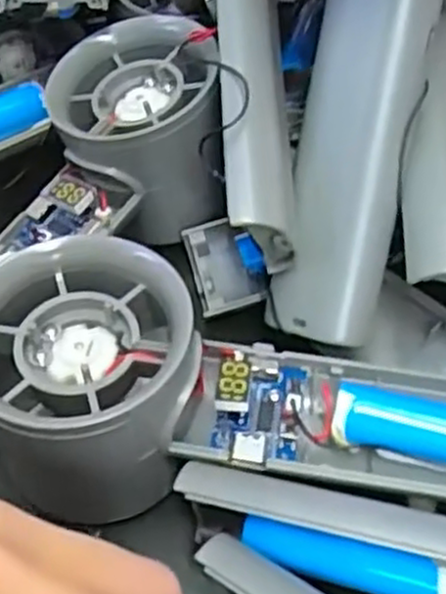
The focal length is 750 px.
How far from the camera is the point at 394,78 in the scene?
0.21 meters

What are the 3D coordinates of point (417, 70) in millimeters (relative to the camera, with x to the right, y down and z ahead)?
(53, -62, 207)

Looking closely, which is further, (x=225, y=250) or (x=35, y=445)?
(x=225, y=250)

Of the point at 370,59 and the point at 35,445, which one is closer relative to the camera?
the point at 35,445

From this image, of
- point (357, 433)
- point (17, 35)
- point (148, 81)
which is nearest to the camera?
point (357, 433)

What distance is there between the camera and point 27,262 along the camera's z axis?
0.20m

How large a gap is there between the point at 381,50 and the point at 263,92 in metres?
0.03

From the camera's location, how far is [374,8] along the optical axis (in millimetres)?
206

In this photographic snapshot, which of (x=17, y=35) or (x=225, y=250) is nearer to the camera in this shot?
(x=225, y=250)

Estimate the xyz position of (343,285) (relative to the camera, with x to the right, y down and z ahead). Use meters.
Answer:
(0.034, -0.003, 0.213)

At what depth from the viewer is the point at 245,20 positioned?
0.713ft

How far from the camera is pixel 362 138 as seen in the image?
0.686 ft

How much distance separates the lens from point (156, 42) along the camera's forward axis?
0.25m

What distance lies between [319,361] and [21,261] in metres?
0.08

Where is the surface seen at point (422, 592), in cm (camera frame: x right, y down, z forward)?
(4.4, 6.5, 16.7)

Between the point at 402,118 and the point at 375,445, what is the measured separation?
90 millimetres

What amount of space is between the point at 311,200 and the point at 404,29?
0.05 metres

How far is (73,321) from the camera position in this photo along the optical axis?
19.3cm

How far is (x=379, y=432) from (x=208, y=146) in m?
0.09

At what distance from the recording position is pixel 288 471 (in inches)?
7.04

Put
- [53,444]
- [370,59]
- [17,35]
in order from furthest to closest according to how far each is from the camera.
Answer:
1. [17,35]
2. [370,59]
3. [53,444]

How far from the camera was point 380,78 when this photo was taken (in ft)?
0.68
